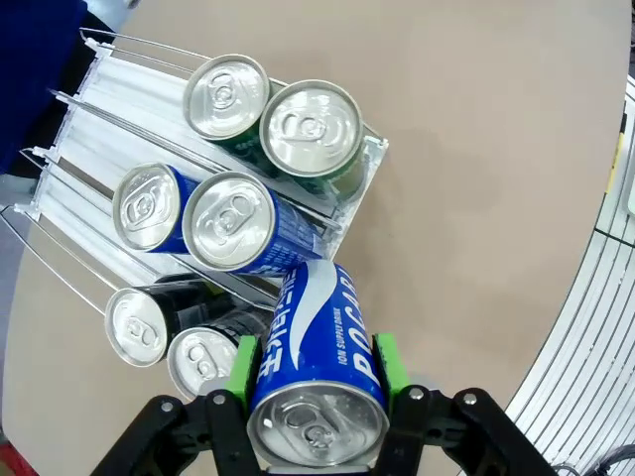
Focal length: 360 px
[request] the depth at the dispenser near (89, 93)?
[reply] 349 mm
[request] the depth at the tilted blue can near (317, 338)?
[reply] 126 mm
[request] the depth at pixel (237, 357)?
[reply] 130 mm
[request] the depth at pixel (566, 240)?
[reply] 285 mm
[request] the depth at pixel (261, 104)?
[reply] 179 mm
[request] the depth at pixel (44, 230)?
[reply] 360 mm
